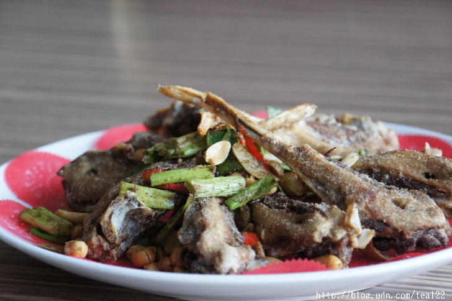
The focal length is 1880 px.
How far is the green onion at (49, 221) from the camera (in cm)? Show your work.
Edges: (23, 209), (70, 235)
Physical size ≈ 2.6 cm
Apparent size = √((70 − 23)² + (235 − 209)²) = 54 px
Distance = focal length × physical size ÷ apparent size = 1880 × 2.6 ÷ 54 = 90.5 cm
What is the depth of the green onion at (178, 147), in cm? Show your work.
Edges: (143, 156), (206, 141)
Physical size ≈ 3.4 cm
Apparent size = √((206 − 143)² + (156 − 141)²) = 65 px
Distance = focal length × physical size ÷ apparent size = 1880 × 3.4 ÷ 65 = 98.3 cm
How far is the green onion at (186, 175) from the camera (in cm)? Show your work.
Edges: (150, 180), (214, 170)
Physical size ≈ 3.3 cm
Apparent size = √((214 − 150)² + (180 − 170)²) = 65 px
Distance = focal length × physical size ÷ apparent size = 1880 × 3.3 ÷ 65 = 95.4 cm
